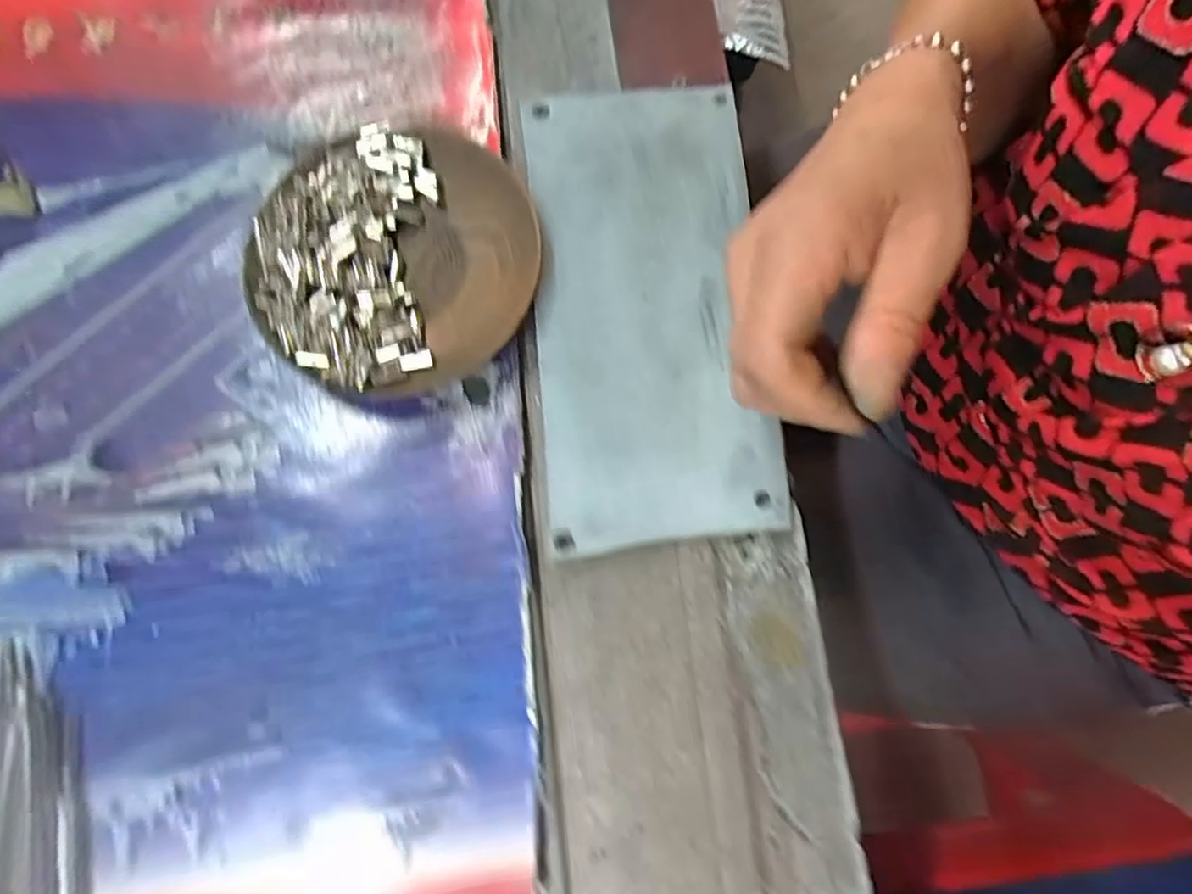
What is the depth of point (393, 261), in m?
0.259
